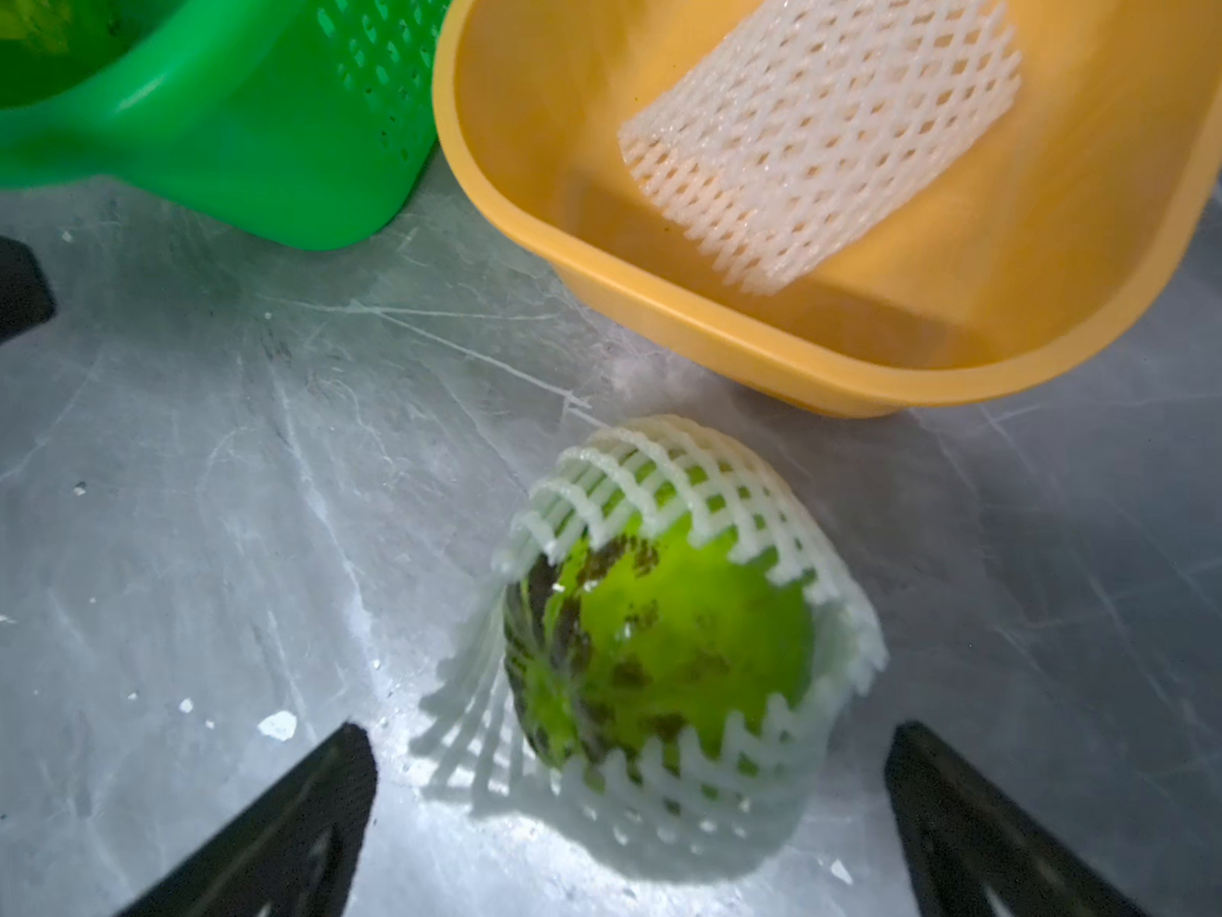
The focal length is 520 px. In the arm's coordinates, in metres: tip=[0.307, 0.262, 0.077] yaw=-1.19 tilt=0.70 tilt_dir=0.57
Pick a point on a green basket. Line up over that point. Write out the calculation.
Green basket: at (263, 111)
Going straight down, the gripper lands at: (652, 685)
Offset right in the picture ≈ -0.091 m
Offset up in the picture ≈ 0.134 m
Picture right, in the arm's axes = (cos(yaw), sin(yaw)) = (cos(-1.19), sin(-1.19)) = (0.372, -0.928)
Picture up, in the arm's axes = (-sin(yaw), cos(yaw)) = (0.928, 0.372)
Move = offset right × picture right + offset up × picture up = -0.091 × (0.372, -0.928) + 0.134 × (0.928, 0.372) = (0.091, 0.134) m
Target = tip + move = (0.307, 0.262) + (0.091, 0.134) = (0.398, 0.396) m
Distance to move = √(0.091² + 0.134²) = 0.162 m
Already lined up (within 0.02 m)? 0.162 ≥ 0.02, so no
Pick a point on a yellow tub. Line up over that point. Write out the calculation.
Yellow tub: at (973, 244)
Going straight down, the gripper lands at: (652, 685)
Offset right in the picture ≈ 0.100 m
Offset up in the picture ≈ 0.124 m
Picture right, in the arm's axes = (cos(yaw), sin(yaw)) = (cos(-1.19), sin(-1.19)) = (0.372, -0.928)
Picture up, in the arm's axes = (-sin(yaw), cos(yaw)) = (0.928, 0.372)
Move = offset right × picture right + offset up × picture up = 0.100 × (0.372, -0.928) + 0.124 × (0.928, 0.372) = (0.152, -0.047) m
Target = tip + move = (0.307, 0.262) + (0.152, -0.047) = (0.459, 0.215) m
Distance to move = √(0.152² + (-0.047)²) = 0.159 m
Already lined up (within 0.02 m)? 0.159 ≥ 0.02, so no
